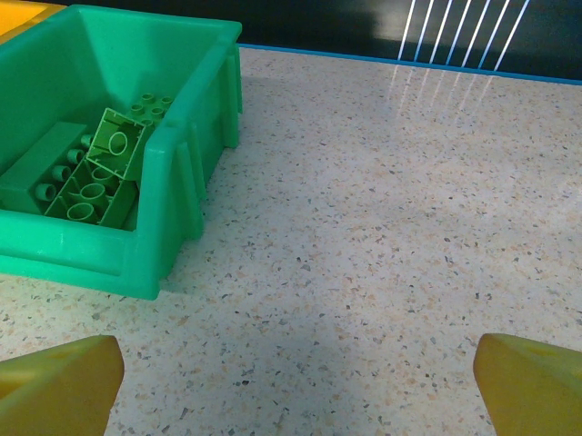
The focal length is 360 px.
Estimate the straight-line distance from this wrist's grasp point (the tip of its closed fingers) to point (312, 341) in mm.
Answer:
84

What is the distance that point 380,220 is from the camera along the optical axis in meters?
0.228

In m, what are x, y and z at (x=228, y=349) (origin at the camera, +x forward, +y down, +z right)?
(0.168, 0.061, -0.030)

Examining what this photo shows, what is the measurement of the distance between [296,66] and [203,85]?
0.216 metres

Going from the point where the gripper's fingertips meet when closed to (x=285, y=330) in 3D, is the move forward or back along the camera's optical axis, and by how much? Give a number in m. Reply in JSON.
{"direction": "forward", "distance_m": 0.083}

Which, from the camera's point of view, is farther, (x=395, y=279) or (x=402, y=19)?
(x=402, y=19)

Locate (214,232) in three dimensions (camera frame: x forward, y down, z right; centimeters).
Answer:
(21.6, 0.6, -4.7)

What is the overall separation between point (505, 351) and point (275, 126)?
0.809ft

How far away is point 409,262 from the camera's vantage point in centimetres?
20.7

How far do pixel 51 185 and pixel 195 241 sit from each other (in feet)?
0.273

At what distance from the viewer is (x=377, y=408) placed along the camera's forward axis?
0.505 ft

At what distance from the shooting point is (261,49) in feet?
1.293

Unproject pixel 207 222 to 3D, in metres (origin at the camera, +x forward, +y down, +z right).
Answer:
(0.221, 0.000, -0.052)

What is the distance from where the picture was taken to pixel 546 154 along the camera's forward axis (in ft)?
0.934

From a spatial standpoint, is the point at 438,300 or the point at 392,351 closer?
the point at 392,351

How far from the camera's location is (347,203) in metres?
0.237

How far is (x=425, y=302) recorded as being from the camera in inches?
7.46

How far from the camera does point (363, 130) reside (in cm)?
29.5

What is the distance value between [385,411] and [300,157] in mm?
177

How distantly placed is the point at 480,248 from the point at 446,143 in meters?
0.109

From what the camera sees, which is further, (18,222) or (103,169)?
(103,169)

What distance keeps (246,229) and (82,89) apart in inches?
6.18

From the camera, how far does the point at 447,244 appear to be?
0.217m

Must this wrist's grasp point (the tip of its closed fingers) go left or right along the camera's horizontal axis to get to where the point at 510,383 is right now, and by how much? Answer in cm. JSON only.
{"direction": "right", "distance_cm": 4.8}

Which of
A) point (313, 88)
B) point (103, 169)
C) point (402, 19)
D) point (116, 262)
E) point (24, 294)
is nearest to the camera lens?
point (116, 262)

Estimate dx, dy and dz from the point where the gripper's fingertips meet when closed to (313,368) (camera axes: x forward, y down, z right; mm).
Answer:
(71, 33, 8)

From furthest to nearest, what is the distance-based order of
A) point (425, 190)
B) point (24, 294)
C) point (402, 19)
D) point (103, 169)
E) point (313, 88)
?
1. point (402, 19)
2. point (313, 88)
3. point (425, 190)
4. point (103, 169)
5. point (24, 294)
